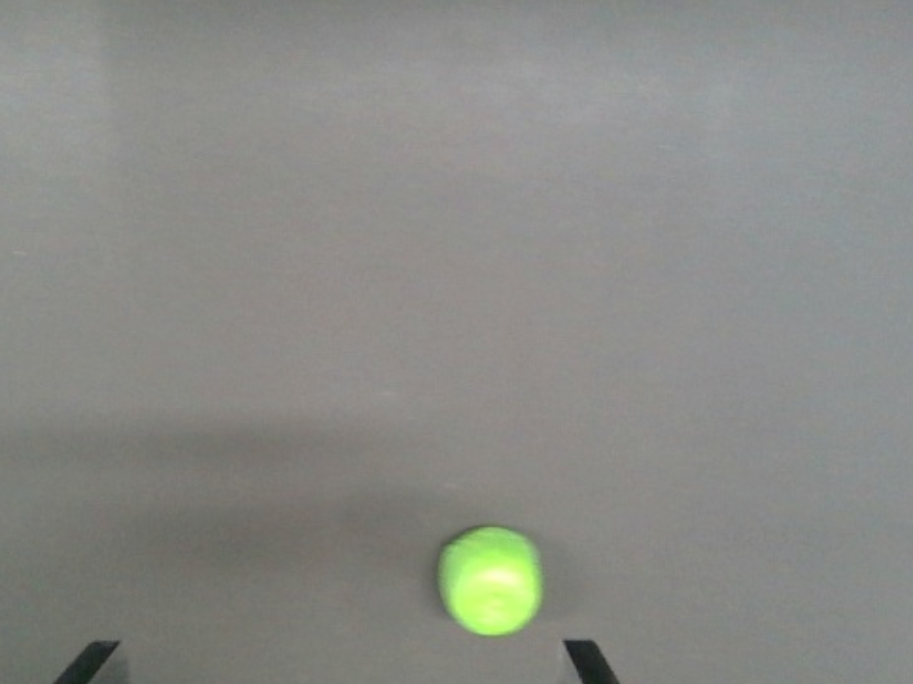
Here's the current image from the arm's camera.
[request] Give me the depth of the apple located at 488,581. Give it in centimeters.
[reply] 52.2 cm, roughly.
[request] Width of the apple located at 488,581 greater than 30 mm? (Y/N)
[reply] Y
